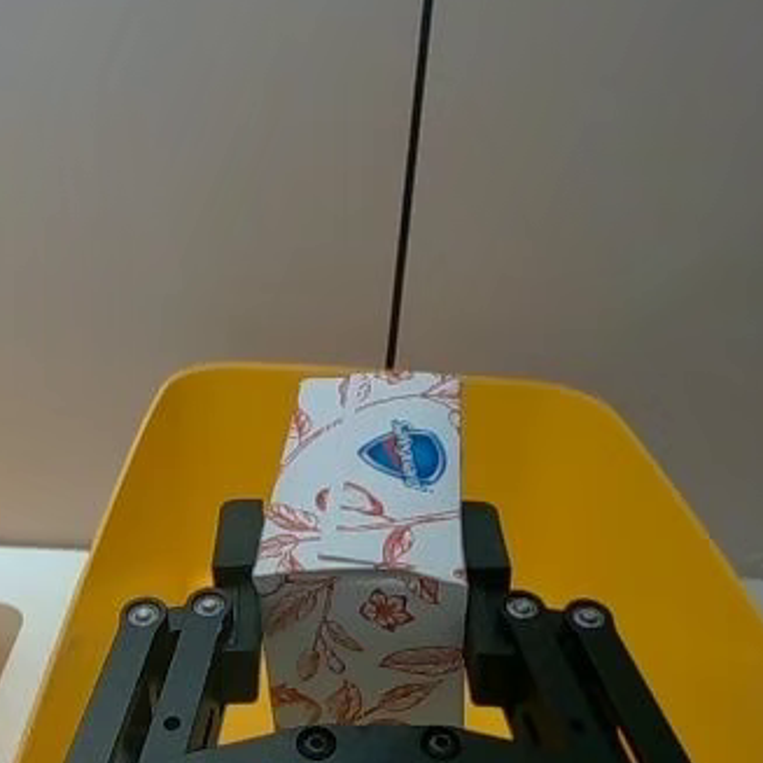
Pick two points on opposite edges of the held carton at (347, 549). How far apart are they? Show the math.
Real size ≈ 3.4 cm
Endpoints: (257, 552), (462, 547)
Size in pixels = √((462 - 257)² + (552 - 547)²) = 205 px
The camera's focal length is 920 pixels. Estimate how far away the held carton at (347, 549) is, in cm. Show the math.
Distance = focal length · real size / size in pixels = 920 · 3.4 / 205 = 15.3 cm
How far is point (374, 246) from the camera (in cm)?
42.3
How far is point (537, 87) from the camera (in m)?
0.396
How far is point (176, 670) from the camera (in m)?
0.139
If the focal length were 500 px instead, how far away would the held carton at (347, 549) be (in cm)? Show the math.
Distance = focal length · real size / size in pixels = 500 · 3.4 / 205 = 8.3 cm
